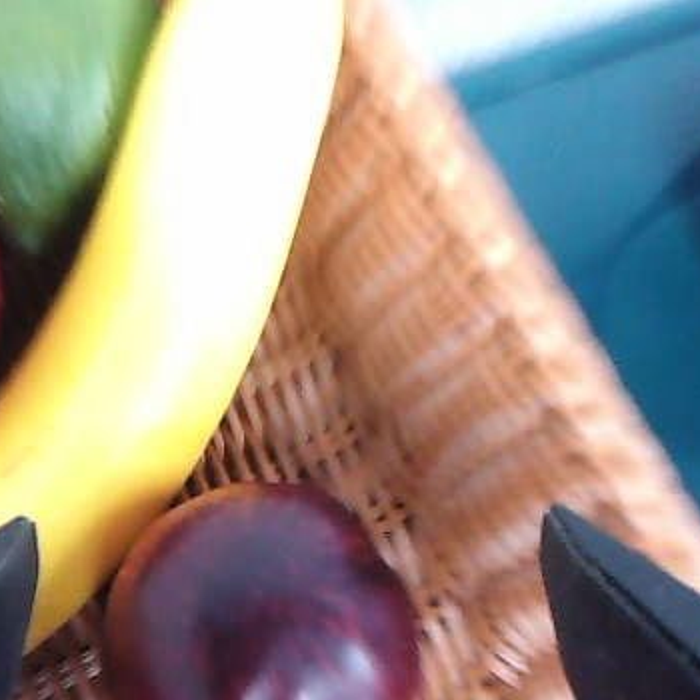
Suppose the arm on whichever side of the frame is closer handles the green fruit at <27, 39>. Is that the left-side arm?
Yes.
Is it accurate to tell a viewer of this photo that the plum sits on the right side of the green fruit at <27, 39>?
Yes.
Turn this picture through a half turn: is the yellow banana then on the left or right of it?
Right.
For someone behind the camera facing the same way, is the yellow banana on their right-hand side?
No.
